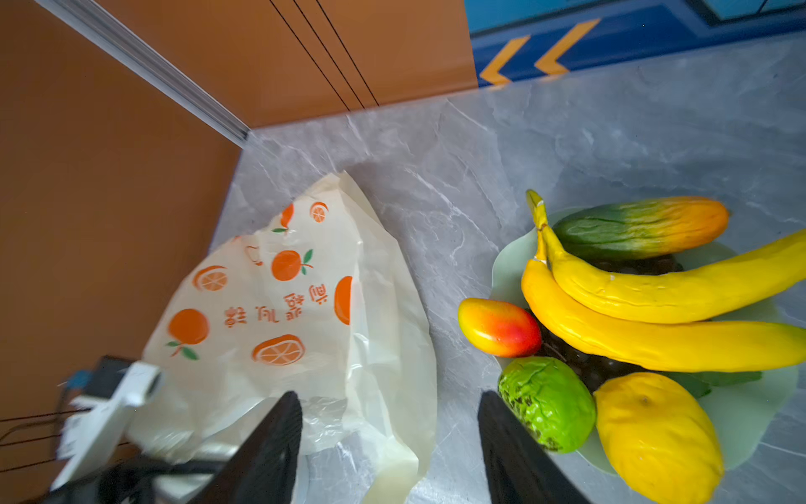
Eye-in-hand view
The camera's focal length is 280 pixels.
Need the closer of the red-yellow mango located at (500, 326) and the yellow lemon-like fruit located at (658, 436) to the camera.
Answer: Closer: the yellow lemon-like fruit
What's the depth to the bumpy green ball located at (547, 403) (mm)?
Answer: 221 mm from the camera.
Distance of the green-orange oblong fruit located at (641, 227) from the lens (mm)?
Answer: About 244 mm from the camera.
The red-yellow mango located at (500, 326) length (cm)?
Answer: Looks like 7.8 cm.
